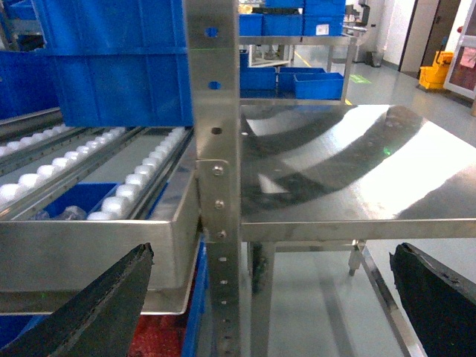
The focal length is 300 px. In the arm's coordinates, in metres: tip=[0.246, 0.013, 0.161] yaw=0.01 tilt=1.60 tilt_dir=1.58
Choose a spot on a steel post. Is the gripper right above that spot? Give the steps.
Steel post: at (215, 186)
Where the gripper would land: below the picture
Gap right in the picture ≈ -0.047 m
Gap up in the picture ≈ 0.239 m
Picture right, in the arm's axes = (cos(yaw), sin(yaw)) = (cos(0.01), sin(0.01)) = (1.000, 0.010)
Picture up, in the arm's axes = (-sin(yaw), cos(yaw)) = (-0.010, 1.000)
Move = gap right × picture right + gap up × picture up = -0.047 × (1.000, 0.010) + 0.239 × (-0.010, 1.000) = (-0.049, 0.239) m
New position = tip + move = (0.246, 0.013) + (-0.049, 0.239) = (0.197, 0.252) m
Distance to move = √((-0.049)² + 0.239²) = 0.244 m
Lined up (within 0.02 m)? 0.244 ≥ 0.02, so no
